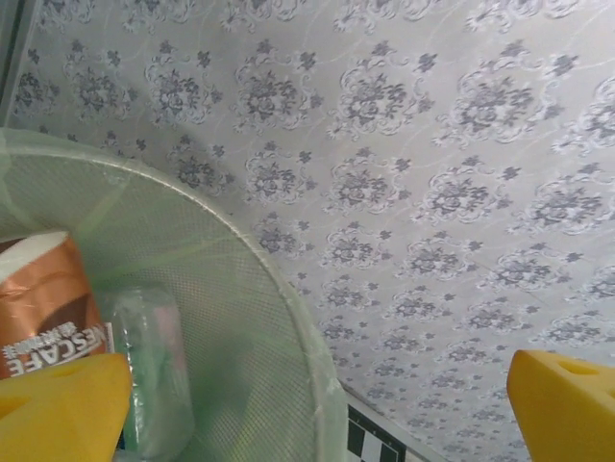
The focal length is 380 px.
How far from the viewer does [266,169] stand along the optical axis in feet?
1.204

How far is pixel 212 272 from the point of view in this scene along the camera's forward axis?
0.266 meters

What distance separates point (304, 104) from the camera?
0.310 meters

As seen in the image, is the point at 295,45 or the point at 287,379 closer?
the point at 287,379

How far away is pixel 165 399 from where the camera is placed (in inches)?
10.47

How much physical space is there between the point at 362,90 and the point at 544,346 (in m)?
0.380

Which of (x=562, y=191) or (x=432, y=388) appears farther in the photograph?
(x=432, y=388)

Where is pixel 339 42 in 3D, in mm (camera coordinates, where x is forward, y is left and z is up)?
(269, -20, 135)

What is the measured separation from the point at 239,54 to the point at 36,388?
0.279 m

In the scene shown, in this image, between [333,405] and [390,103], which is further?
[390,103]

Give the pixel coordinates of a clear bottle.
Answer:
(149, 375)

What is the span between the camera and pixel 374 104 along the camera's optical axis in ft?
0.968

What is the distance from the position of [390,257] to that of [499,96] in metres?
0.194

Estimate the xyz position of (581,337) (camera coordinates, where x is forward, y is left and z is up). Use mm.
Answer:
(420, -304, -119)

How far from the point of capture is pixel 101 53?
323 mm

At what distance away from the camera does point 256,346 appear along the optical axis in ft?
0.868

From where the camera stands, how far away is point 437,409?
62.9cm

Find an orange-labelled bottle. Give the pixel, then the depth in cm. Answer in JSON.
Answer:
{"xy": [43, 308], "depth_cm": 19.4}

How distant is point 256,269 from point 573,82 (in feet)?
0.811
